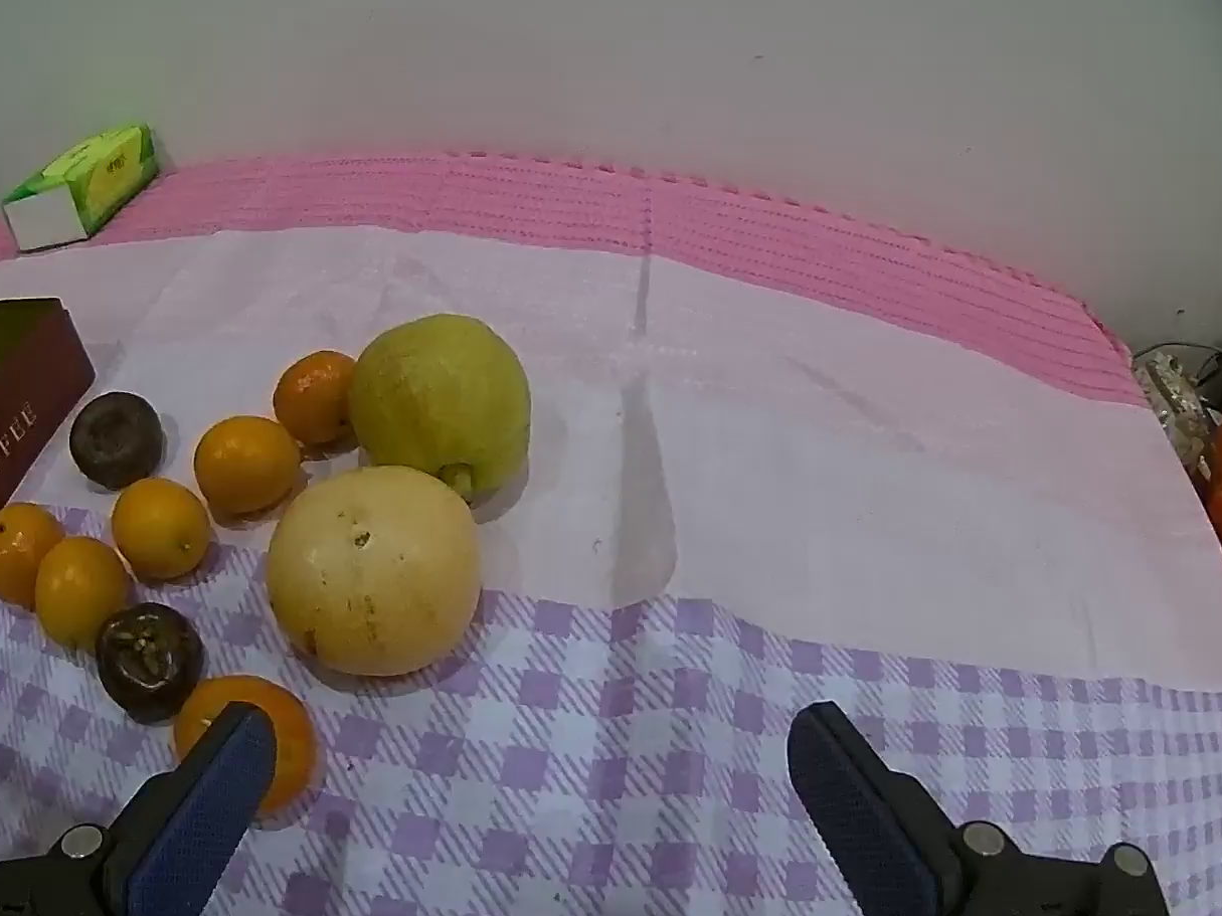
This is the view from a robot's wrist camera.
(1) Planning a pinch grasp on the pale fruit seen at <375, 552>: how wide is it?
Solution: 62mm
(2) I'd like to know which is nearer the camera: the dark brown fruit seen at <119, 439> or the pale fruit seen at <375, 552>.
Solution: The pale fruit
